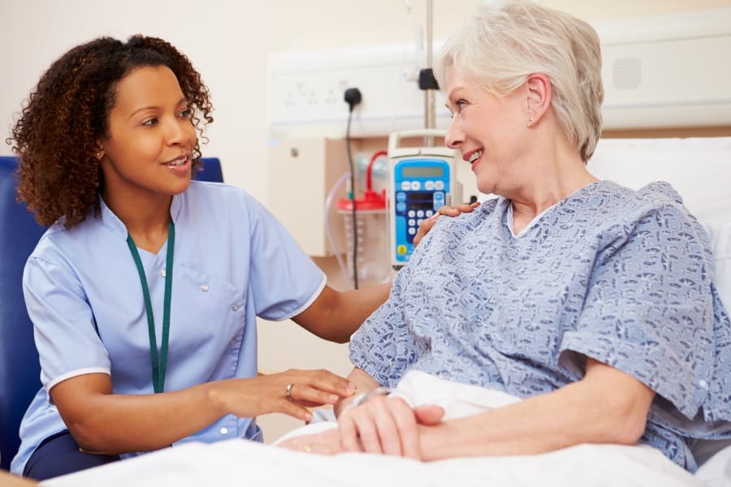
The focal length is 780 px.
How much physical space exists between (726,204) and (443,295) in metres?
0.61

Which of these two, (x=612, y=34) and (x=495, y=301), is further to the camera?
(x=612, y=34)

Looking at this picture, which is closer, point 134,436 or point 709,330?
point 709,330

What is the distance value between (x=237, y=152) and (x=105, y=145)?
1.42m

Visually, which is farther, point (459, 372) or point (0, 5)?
point (0, 5)

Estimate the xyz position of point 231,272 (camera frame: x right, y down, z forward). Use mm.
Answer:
(-282, 60, 1638)

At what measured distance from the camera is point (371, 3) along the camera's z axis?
2.60 m

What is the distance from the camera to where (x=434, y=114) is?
7.68 ft

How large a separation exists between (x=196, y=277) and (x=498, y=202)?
0.62 metres

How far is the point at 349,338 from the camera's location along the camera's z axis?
5.81ft

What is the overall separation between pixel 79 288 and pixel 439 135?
1.09 metres

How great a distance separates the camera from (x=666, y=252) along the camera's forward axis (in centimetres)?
113

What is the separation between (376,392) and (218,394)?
0.31 metres

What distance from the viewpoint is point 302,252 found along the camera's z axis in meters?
1.77

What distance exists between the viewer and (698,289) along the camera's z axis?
1.13 m

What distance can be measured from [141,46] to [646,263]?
1.08 m

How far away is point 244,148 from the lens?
116 inches

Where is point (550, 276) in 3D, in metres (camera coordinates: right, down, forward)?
(0.28, 0.05, 1.19)

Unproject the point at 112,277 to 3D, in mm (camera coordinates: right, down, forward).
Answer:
(-488, 65, 1509)

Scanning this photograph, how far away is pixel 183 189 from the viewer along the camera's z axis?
1531mm

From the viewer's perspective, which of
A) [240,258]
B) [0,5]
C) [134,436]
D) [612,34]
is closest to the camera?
[134,436]

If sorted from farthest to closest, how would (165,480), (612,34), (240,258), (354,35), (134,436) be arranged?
1. (354,35)
2. (612,34)
3. (240,258)
4. (134,436)
5. (165,480)

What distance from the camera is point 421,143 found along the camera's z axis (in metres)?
2.49
